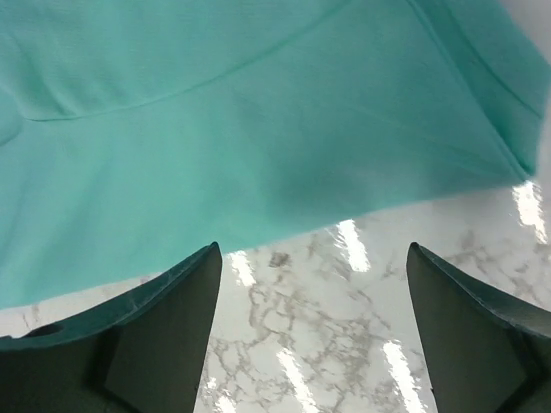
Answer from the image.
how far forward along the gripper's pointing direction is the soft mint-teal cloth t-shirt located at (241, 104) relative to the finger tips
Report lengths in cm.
6.7 centimetres.

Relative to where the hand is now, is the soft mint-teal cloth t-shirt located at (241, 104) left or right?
Left.

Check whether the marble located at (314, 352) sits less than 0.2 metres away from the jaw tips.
Yes.

